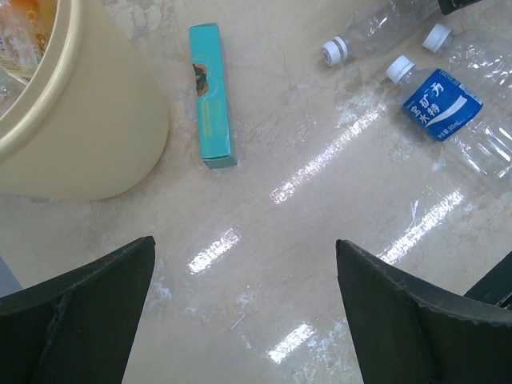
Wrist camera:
- Sideways move to line up with the teal box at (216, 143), please.
- Left: 4.6 cm
- Left or right: where is the bin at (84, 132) relative to the jaws?
- Left
- How far does the bottle at (474, 131) sit from the gripper fingertips?
- 39.8 cm
- Please tell me the depth of the teal box as seen from the camera.
- 39.1 cm
